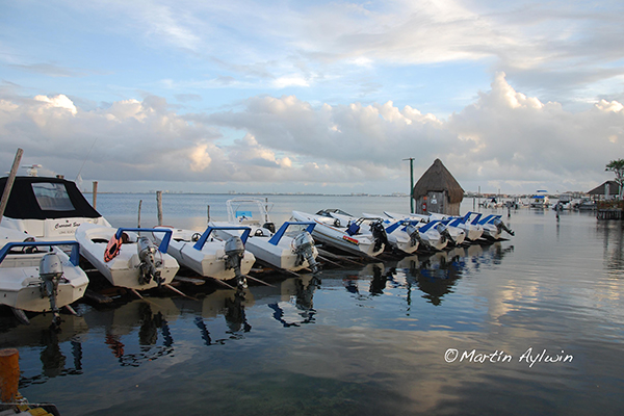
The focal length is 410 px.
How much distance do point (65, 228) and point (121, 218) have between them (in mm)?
32471

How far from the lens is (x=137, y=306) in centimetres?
876

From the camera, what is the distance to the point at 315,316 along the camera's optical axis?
8305 millimetres

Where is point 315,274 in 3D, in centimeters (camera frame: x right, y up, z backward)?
(12, -215, -1333)

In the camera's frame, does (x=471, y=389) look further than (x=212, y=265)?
No

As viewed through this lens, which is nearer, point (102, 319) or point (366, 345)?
point (366, 345)

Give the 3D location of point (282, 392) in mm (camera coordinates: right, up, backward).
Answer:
(-364, -2265, -5012)

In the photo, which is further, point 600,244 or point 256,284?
point 600,244

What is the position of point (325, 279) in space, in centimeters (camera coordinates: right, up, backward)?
(40, -219, -1258)

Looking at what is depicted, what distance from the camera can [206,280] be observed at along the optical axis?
36.2 ft

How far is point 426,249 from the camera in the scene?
18.8 m

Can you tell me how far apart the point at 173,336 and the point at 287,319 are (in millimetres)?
2185

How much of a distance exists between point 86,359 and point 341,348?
147 inches

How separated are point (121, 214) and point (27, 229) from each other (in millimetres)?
41293

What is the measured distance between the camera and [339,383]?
5254 millimetres

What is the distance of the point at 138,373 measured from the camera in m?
5.43

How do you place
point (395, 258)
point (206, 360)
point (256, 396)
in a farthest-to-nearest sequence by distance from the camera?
point (395, 258) > point (206, 360) > point (256, 396)

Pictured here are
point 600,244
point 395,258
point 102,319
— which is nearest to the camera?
point 102,319

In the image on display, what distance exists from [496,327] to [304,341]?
3.64m

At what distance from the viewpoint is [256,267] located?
13070 mm

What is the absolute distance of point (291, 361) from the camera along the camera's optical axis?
234 inches

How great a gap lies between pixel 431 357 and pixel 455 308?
124 inches

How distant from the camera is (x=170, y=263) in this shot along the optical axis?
9.28 metres
